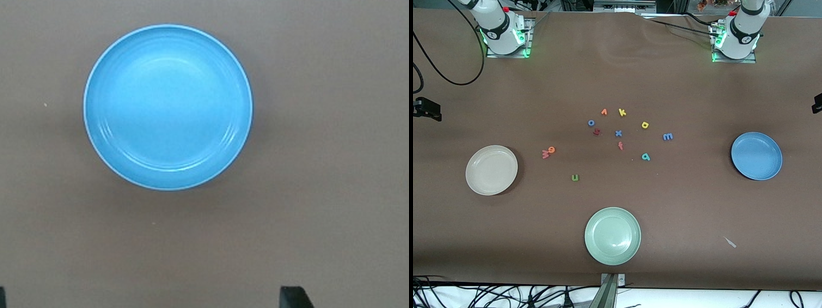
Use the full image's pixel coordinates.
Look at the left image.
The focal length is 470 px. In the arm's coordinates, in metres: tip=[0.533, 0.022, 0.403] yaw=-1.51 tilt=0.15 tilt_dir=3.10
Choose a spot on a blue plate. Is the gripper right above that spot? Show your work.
Blue plate: at (168, 106)
Going straight down, the gripper lands at: (170, 92)
Gap right in the picture ≈ -0.003 m
Gap up in the picture ≈ -0.016 m
Picture right, in the arm's axes = (cos(yaw), sin(yaw)) = (cos(-1.51), sin(-1.51)) = (0.061, -0.998)
Picture up, in the arm's axes = (-sin(yaw), cos(yaw)) = (0.998, 0.061)
Move = gap right · picture right + gap up · picture up = -0.003 · (0.061, -0.998) + (-0.016) · (0.998, 0.061) = (-0.016, 0.002) m
Target = tip + move = (0.533, 0.022) + (-0.016, 0.002) = (0.517, 0.024) m
Distance to move = √((-0.016)² + 0.002²) = 0.016 m
Lined up (within 0.02 m)? 0.016 < 0.02, so yes
